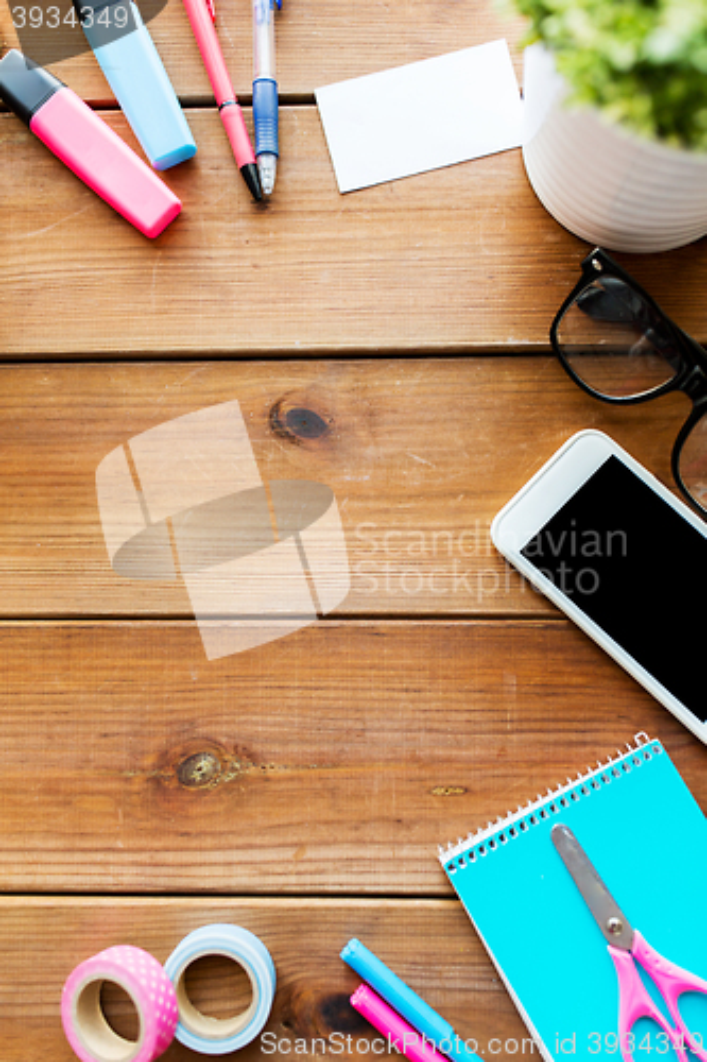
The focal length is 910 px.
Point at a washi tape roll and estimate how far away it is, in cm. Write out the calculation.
Pixel: (255, 971)
Edges: (217, 1054), (228, 925)
Size in the image = √((228 − 217)² + (1054 − 925)²) = 129 px
True size ≈ 5.3 cm
Depth = focal length × true size ÷ size in the image = 910 × 5.3 ÷ 129 = 37.4 cm
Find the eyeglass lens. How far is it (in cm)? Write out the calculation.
Pixel: (616, 340)
Edges: (574, 300), (661, 385)
Size in the image = √((661 − 574)² + (385 − 300)²) = 122 px
True size ≈ 5.3 cm
Depth = focal length × true size ÷ size in the image = 910 × 5.3 ÷ 122 = 39.5 cm
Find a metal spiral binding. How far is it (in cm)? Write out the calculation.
Pixel: (546, 806)
Edges: (442, 865), (659, 742)
Size in the image = √((659 − 442)² + (865 − 742)²) = 249 px
True size ≈ 10.8 cm
Depth = focal length × true size ÷ size in the image = 910 × 10.8 ÷ 249 = 39.5 cm
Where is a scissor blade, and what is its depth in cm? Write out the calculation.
Pixel: (593, 888)
Edges: (557, 825), (629, 950)
Size in the image = √((629 − 557)² + (950 − 825)²) = 144 px
True size ≈ 6.1 cm
Depth = focal length × true size ÷ size in the image = 910 × 6.1 ÷ 144 = 38.5 cm
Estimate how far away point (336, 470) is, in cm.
40.7
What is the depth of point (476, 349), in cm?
40.5
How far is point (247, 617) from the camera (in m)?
0.41
